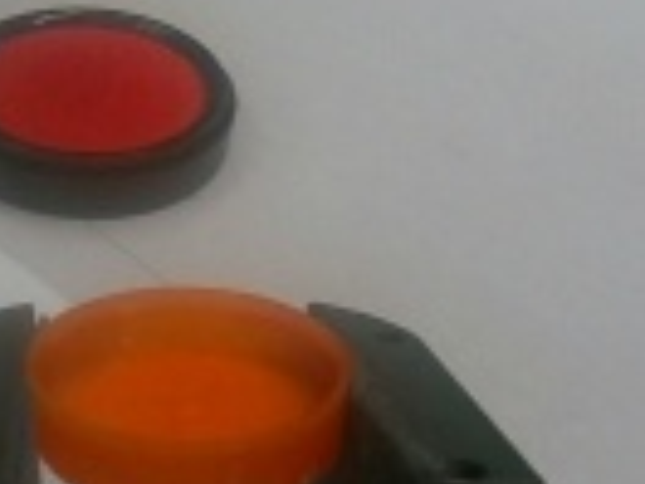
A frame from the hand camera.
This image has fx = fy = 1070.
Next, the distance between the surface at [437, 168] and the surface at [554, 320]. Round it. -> about 5 centimetres
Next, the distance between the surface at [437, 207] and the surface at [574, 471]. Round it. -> about 7 centimetres
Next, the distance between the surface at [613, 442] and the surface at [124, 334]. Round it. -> about 13 centimetres
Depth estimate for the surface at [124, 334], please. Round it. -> about 10 centimetres
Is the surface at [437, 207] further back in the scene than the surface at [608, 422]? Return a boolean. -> true
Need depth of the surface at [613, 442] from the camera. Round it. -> about 21 centimetres
